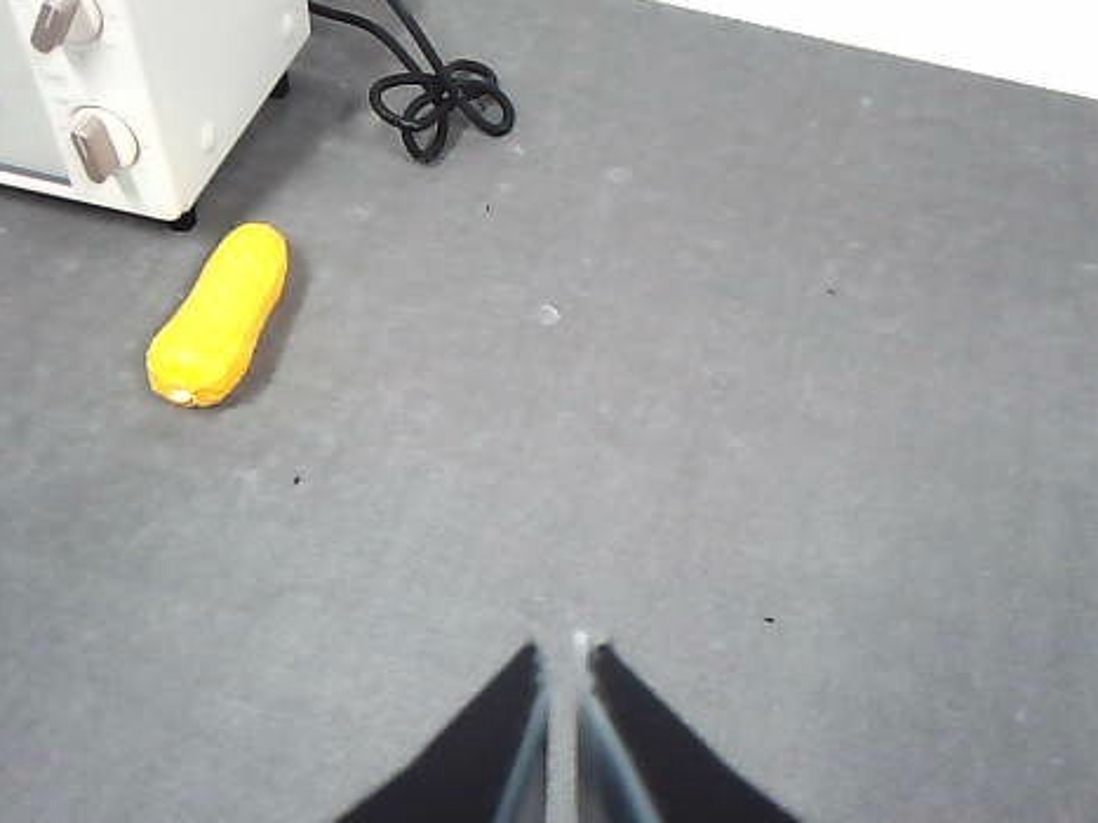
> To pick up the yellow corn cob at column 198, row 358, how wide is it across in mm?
41
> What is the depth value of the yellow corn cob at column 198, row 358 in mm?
534
